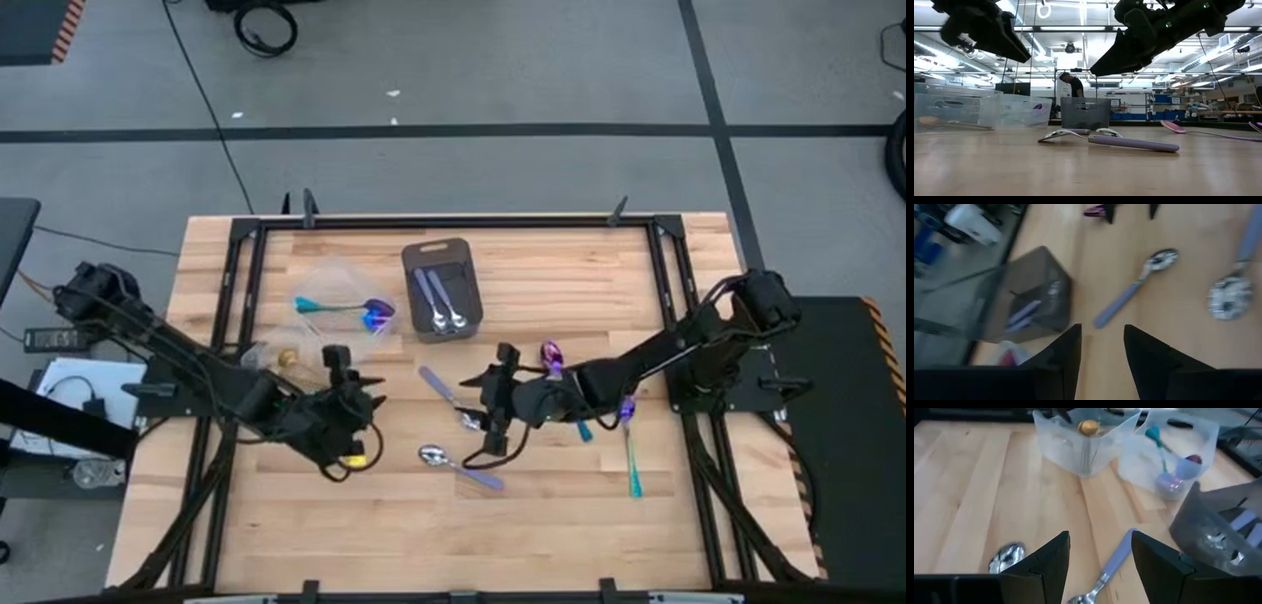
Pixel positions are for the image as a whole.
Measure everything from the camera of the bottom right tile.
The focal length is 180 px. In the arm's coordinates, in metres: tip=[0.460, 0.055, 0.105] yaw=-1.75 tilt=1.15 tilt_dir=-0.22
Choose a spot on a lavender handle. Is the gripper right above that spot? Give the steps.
Lavender handle: pixel (1105, 574)
Where the gripper would land: (1087, 596)
Error right in the image ≈ 0.021 m
Error up in the image ≈ 0.023 m
Image right, in the arm's axes = (cos(yaw), sin(yaw)) = (cos(-1.75), sin(-1.75)) = (-0.178, -0.984)
Image up, in the arm's axes = (-sin(yaw), cos(yaw)) = (0.984, -0.178)
Move = error right · image right + error up · image up = 0.021 · (-0.178, -0.984) + 0.023 · (0.984, -0.178) = (0.019, -0.025) m
Target = tip + move = (0.460, 0.055) + (0.019, -0.025) = (0.479, 0.030) m
Length of the move = √(0.019² + (-0.025)²) = 0.031 m
Lined up (within 0.02 m)? 0.031 ≥ 0.02, so no
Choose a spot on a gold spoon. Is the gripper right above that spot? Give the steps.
Gold spoon: pixel (1088, 427)
Where the gripper would land: (1087, 596)
Error right in the image ≈ 0.000 m
Error up in the image ≈ 0.349 m
Image right, in the arm's axes = (cos(yaw), sin(yaw)) = (cos(-1.75), sin(-1.75)) = (-0.178, -0.984)
Image up, in the arm's axes = (-sin(yaw), cos(yaw)) = (0.984, -0.178)
Move = error right · image right + error up · image up = 0.000 · (-0.178, -0.984) + 0.349 · (0.984, -0.178) = (0.343, -0.062) m
Target = tip + move = (0.460, 0.055) + (0.343, -0.062) = (0.803, -0.007) m
Length of the move = √(0.343² + (-0.062)²) = 0.349 m
Lined up (within 0.02 m)? 0.349 ≥ 0.02, so no
